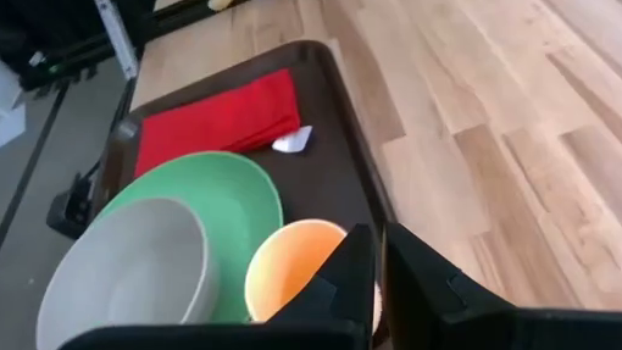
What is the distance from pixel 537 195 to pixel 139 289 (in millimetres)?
400

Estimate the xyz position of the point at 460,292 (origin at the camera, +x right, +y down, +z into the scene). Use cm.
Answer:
(2.5, 1.9, 6.4)

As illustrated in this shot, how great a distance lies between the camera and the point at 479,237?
1.114ft

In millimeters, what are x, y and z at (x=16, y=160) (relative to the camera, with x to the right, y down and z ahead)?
(-1671, -84, 2345)

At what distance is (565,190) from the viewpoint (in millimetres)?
334

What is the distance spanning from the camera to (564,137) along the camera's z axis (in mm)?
363

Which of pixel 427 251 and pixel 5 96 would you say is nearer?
pixel 427 251

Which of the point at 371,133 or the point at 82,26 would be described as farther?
the point at 82,26

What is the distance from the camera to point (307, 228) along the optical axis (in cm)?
30.2

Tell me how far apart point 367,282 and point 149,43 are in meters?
0.843

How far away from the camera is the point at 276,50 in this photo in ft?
1.937

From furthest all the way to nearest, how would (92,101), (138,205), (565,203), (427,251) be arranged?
(92,101) > (138,205) > (565,203) > (427,251)

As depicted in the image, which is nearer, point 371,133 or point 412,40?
point 371,133

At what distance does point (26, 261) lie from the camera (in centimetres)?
180.6

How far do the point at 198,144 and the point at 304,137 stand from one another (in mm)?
147

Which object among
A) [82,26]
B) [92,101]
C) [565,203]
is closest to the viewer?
[565,203]

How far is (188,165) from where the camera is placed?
1.544ft

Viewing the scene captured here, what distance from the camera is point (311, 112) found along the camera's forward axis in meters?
0.504

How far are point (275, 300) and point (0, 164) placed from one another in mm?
2746

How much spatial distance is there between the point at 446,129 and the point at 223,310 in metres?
0.288

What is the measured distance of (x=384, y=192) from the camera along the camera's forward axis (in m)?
0.399

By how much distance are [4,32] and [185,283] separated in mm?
668

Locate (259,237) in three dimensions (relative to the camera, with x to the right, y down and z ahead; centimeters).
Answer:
(-5.2, 6.3, 40.6)
